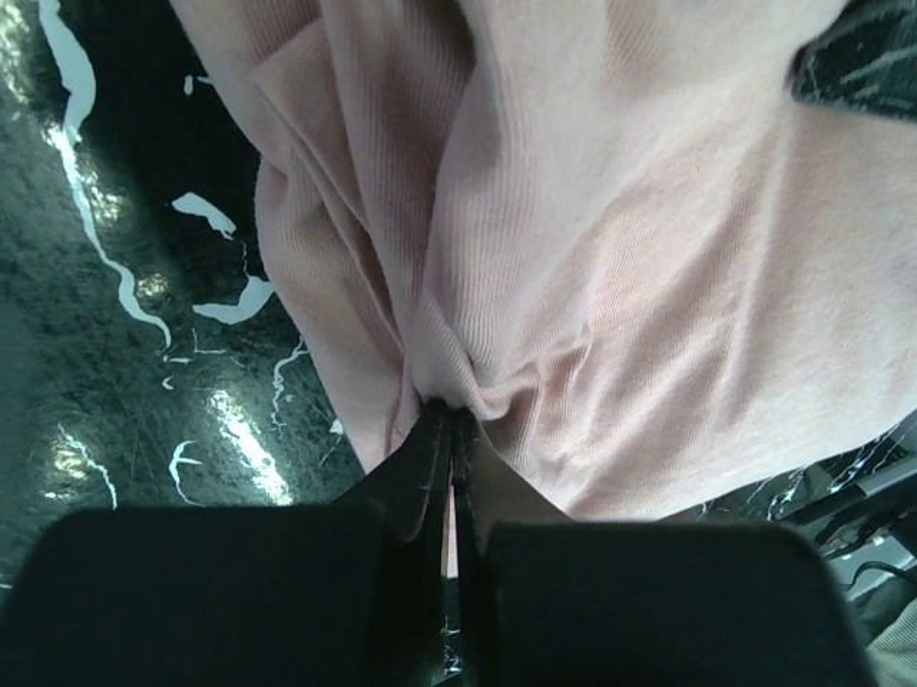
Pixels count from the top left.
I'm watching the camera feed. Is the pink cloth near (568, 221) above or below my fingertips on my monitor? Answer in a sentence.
The pink cloth near (568, 221) appears above the fingertips in the picture.

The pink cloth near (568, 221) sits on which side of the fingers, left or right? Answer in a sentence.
Measured against the claw, the pink cloth near (568, 221) lies right.

